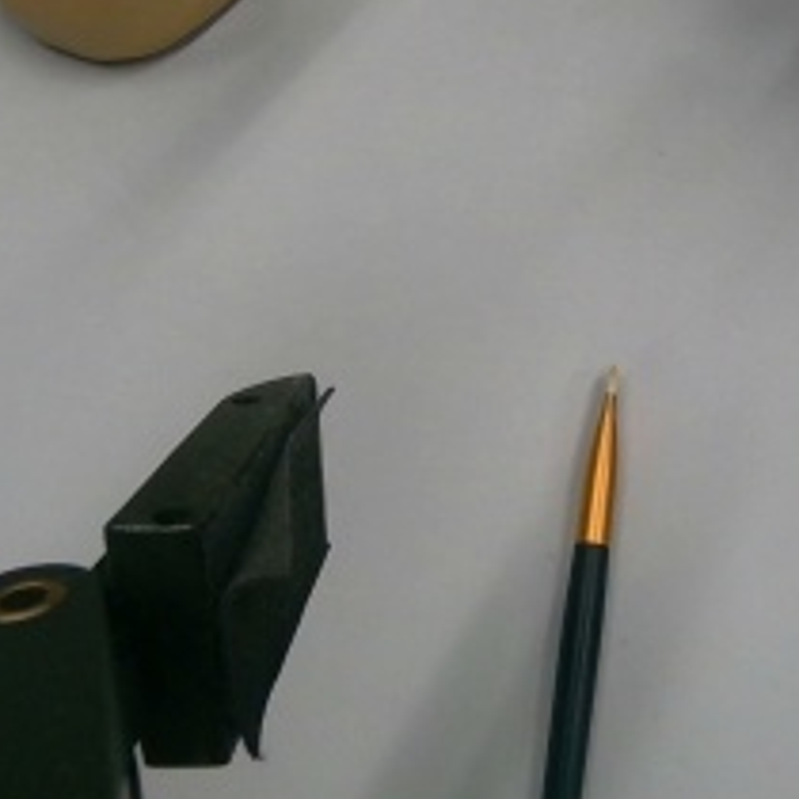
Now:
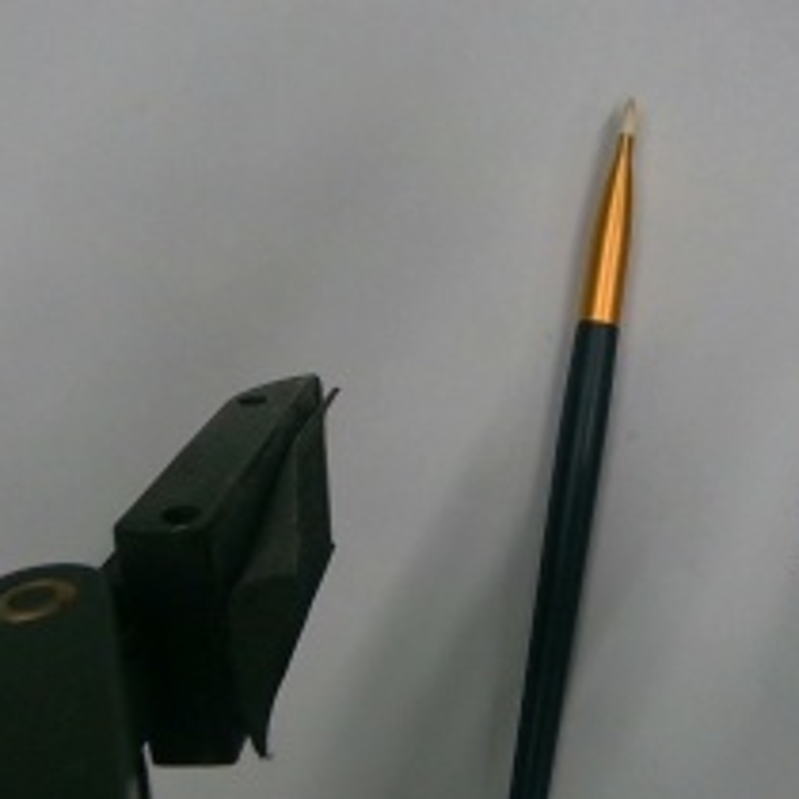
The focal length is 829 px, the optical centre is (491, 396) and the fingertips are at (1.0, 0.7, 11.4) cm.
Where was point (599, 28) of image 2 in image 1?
[586, 313]
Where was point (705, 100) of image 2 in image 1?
[674, 367]
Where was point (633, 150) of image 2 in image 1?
[617, 406]
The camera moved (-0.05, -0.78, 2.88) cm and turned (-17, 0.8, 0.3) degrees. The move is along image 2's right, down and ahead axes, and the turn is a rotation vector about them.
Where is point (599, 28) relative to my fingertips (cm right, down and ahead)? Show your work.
Match in image 1: (586, 313)
Lens distortion: small, but the point shifts too little to triangulate reliably
Depth by eye ≈ 16.0 cm
Right of the camera = (x - centre x) · depth / focal length = (599 - 491) · 16.0 / 829 = 2.1 cm
Down from the camera = (y - centre y) · depth / focal length = (28 - 396) · 16.0 / 829 = -7.1 cm
From the fingertips = (right, down, depth) - fingertips = (2.1, -7.1, 16.0) - (1.0, 0.7, 11.4) = (1.1, -7.8, 4.6) cm
Between the fingers? no
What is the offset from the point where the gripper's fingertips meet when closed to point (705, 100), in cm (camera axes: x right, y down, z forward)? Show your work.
Match in image 1: (674, 367)
Lens distortion: small
With the camera's turn undone = (674, 367) rotated by (17, -0.8, -0.3) degrees = (671, 110)
Parallax in x = 671 - 705 = -34 px
Pixels from centre = 671 - 491 = 180 px
Depth = (focal length · move right - pixels from centre · move ahead) / parallax = (829 · (-0.05) - 180 · 2.88) / (-34) = (-41.45 - 518.4) / (-34) = -559.85 / (-34) = 16.5 cm
Right of the camera = (x - centre x) · depth / focal length = (705 - 491) · 16.5 / 829 = 4.3 cm
Down from the camera = (y - centre y) · depth / focal length = (100 - 396) · 16.5 / 829 = -5.9 cm
From the fingertips = (right, down, depth) - fingertips = (4.3, -5.9, 16.5) - (1.0, 0.7, 11.4) = (3.3, -6.6, 5.1) cm
Between the fingers? no
